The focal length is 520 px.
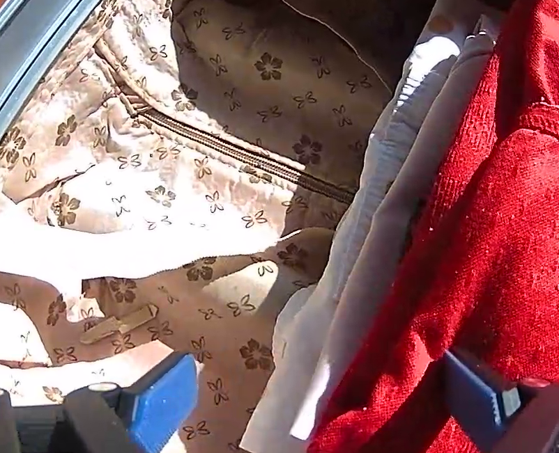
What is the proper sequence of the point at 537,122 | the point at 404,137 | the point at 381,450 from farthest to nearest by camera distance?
1. the point at 404,137
2. the point at 537,122
3. the point at 381,450

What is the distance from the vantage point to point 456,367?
0.121 metres

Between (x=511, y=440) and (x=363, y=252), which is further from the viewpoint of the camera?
(x=363, y=252)

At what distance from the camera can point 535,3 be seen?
0.580 ft

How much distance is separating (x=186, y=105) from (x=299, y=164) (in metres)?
0.074

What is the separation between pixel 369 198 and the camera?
223mm

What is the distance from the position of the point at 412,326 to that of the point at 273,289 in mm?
102

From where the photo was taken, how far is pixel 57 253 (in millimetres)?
216

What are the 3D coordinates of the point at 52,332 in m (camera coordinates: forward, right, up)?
(0.237, -0.114, -0.052)

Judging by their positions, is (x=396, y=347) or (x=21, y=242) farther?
(x=21, y=242)

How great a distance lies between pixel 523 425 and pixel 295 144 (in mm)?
224

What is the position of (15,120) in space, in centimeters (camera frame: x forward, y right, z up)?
(19.7, -11.3, 4.5)

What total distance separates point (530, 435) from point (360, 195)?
0.159 metres

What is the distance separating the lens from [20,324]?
0.206 meters

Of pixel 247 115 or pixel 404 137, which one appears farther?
pixel 247 115

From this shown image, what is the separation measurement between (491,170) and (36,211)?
0.199 m

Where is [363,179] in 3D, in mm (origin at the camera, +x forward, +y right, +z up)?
(231, 38, 21)

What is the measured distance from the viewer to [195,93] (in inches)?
11.43

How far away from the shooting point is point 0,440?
73 millimetres

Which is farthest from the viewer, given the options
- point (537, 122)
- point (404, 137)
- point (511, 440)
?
point (404, 137)

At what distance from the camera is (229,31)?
0.922ft

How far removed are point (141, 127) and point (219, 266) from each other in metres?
0.098

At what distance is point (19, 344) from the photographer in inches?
8.07
